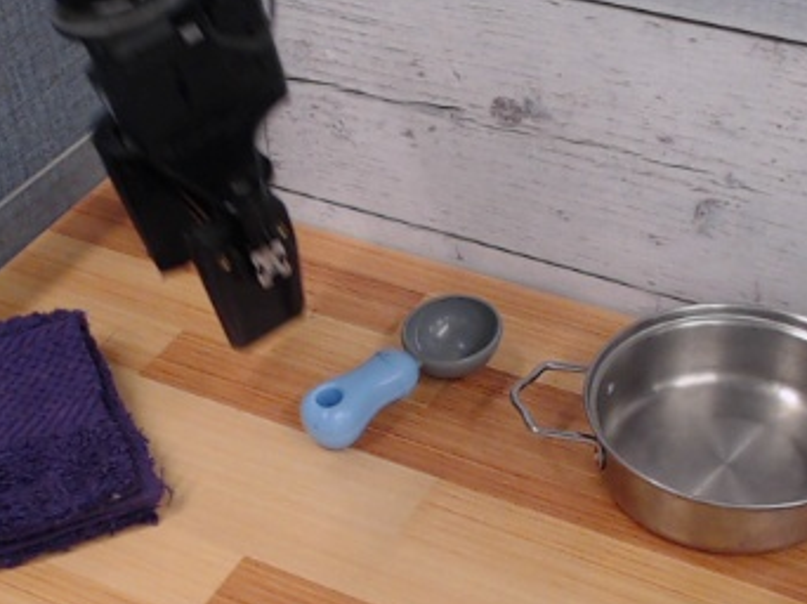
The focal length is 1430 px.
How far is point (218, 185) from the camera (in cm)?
40.7
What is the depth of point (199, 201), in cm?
43.3
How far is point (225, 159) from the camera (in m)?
0.414
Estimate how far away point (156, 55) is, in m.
0.399
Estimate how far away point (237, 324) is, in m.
0.444
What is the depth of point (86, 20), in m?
0.388
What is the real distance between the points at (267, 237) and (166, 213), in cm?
8.1
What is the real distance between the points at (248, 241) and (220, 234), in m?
0.008
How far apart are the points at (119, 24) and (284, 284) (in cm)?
9.7
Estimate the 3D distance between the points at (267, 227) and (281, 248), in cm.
0.8
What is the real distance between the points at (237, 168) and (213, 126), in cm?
2.2
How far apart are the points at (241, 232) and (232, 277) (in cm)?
1.5
